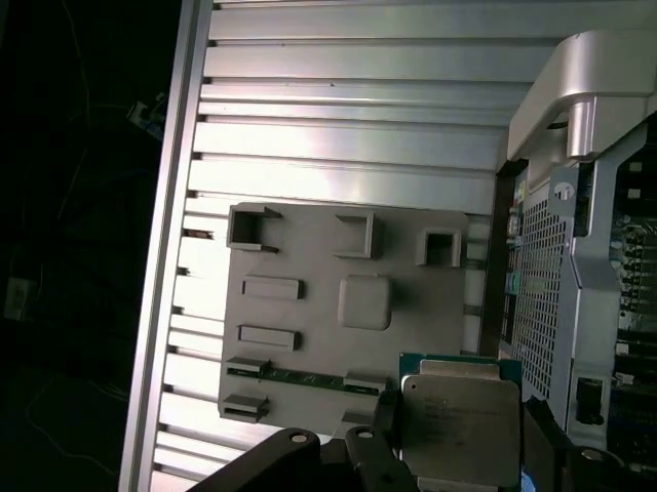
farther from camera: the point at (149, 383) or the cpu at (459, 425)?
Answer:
the point at (149, 383)
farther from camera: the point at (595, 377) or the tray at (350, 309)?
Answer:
the tray at (350, 309)
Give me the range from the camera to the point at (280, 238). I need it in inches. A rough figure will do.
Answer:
14 inches
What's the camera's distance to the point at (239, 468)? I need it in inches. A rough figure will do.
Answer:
3 inches
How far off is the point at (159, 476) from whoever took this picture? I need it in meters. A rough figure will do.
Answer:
0.38 meters
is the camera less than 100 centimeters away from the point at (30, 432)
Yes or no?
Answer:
no
